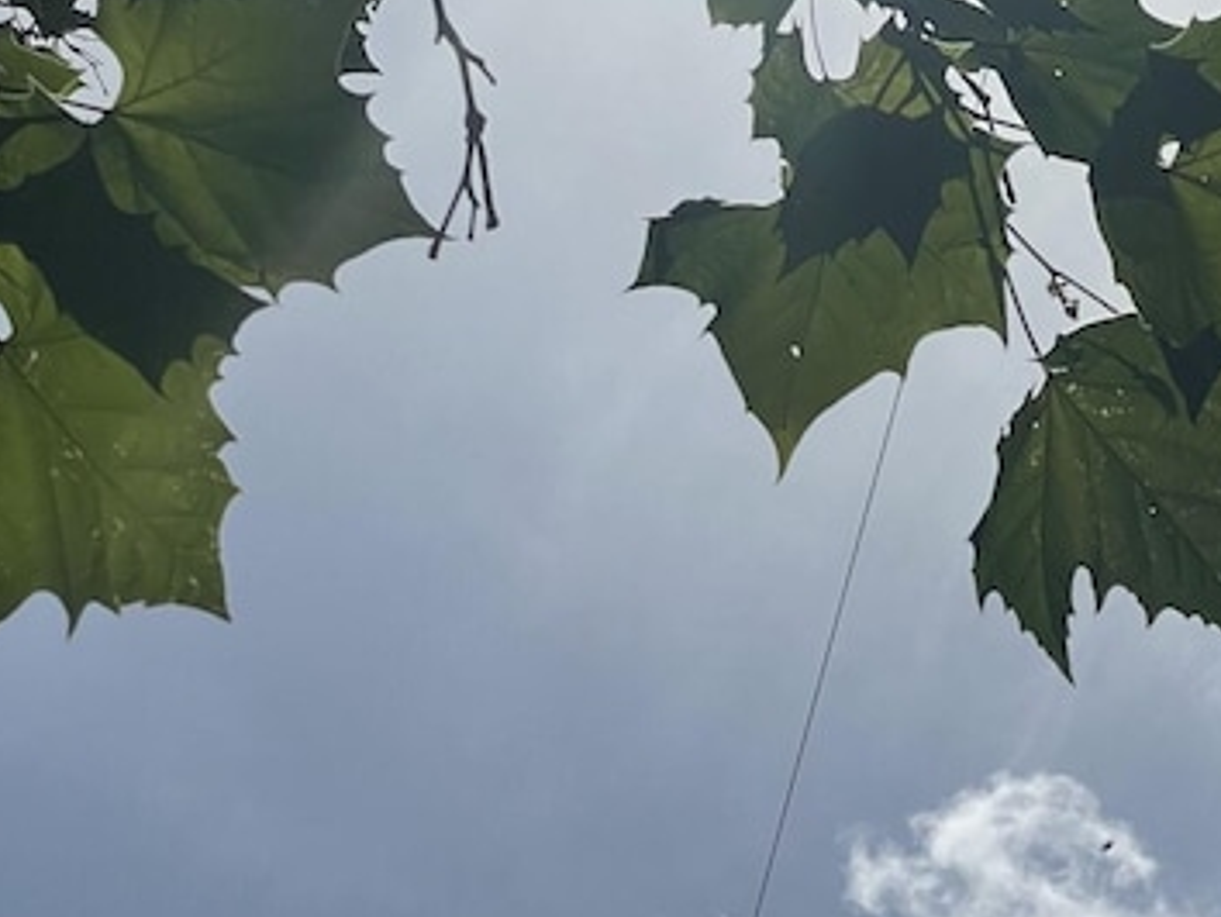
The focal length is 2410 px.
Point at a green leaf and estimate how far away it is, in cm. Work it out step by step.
Location: (843, 236)
Edges: (743, 398), (936, 87)
Apparent span = √((936 − 743)² + (398 − 87)²) = 366 px
True span ≈ 14.0 cm
Distance = focal length × true span / apparent span = 2410 × 14.0 / 366 = 92.2 cm
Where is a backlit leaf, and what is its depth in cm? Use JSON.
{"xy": [50, 467], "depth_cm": 89.9}
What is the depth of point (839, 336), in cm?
93.4
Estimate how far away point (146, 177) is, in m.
0.862
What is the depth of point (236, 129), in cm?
86.2
